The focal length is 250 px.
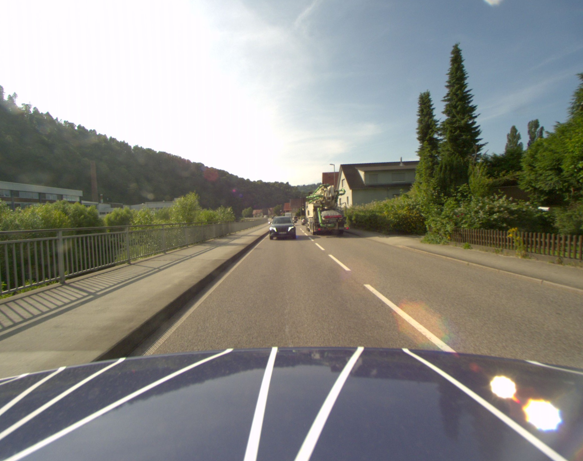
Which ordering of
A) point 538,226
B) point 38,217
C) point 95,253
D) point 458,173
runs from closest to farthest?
point 95,253, point 538,226, point 458,173, point 38,217

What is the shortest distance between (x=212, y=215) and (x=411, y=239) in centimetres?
1360

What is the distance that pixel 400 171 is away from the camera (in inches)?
1456

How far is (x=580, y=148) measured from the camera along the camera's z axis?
8726 millimetres

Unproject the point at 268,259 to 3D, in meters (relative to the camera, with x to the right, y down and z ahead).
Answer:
(-0.98, 1.16, 10.38)

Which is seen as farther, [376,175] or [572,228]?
[376,175]

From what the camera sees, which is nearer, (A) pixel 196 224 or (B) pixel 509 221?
(B) pixel 509 221

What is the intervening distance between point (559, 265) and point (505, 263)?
3.95ft

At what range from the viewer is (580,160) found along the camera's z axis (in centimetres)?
952

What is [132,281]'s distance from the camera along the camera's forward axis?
6129mm

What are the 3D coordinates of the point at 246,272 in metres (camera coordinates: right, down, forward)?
(-1.43, 1.30, 7.83)

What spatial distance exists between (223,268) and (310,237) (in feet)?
41.5

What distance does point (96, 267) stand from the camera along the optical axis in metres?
6.28

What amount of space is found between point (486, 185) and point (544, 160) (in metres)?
8.73

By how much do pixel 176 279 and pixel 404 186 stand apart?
36.3 meters

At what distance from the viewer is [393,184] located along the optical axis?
36750 millimetres

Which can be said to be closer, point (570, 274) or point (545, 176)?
point (570, 274)

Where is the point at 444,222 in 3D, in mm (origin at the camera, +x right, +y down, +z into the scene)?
(6492, -376, 11295)

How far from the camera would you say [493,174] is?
944 inches

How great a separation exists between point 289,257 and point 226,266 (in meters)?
2.96

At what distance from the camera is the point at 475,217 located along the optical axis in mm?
11259

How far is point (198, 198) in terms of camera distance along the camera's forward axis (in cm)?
1515

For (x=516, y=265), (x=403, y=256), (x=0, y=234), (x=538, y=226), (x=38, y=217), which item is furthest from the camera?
(x=38, y=217)
